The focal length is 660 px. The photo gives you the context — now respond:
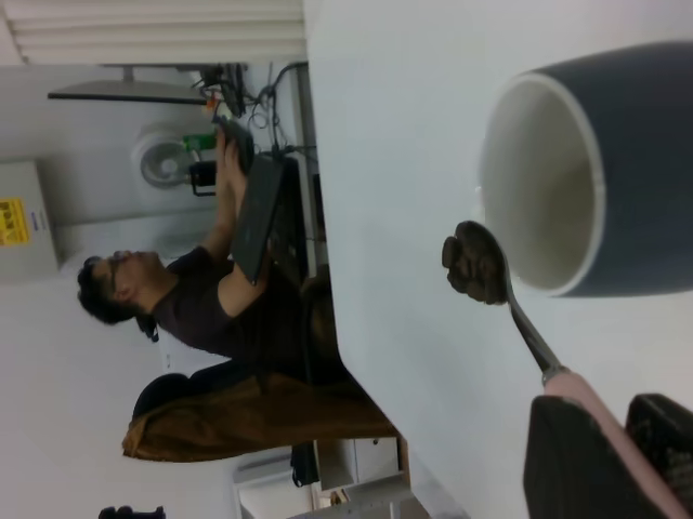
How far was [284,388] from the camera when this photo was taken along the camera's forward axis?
215.2 cm

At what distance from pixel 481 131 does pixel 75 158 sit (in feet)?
8.807

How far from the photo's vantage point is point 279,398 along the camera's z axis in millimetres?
2133

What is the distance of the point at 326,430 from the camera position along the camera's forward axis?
2.127m

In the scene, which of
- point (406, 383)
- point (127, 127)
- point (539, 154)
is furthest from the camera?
point (127, 127)

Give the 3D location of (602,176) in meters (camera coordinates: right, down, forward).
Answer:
(0.078, -0.027, 0.198)

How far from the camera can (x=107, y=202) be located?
9.525 ft

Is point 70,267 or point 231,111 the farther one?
point 70,267

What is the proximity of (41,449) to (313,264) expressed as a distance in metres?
2.157

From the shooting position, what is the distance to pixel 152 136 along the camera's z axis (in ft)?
9.454

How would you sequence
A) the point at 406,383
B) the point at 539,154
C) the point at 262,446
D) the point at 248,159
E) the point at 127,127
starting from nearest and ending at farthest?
1. the point at 539,154
2. the point at 406,383
3. the point at 248,159
4. the point at 262,446
5. the point at 127,127

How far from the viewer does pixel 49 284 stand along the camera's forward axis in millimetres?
2804

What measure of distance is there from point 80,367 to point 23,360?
0.752ft

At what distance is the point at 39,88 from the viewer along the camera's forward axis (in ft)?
8.835

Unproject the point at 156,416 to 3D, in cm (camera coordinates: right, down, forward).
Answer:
(-57.8, 47.6, 207.9)

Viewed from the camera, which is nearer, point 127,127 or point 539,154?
point 539,154

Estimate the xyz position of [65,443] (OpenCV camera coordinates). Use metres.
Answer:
(-1.222, 0.795, 2.954)

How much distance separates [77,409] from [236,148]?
1.572 metres

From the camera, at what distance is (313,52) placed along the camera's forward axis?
794 mm

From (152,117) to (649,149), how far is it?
288.0cm

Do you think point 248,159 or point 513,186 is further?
point 248,159

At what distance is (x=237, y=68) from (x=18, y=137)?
133.4cm

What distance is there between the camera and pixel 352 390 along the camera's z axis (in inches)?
85.80
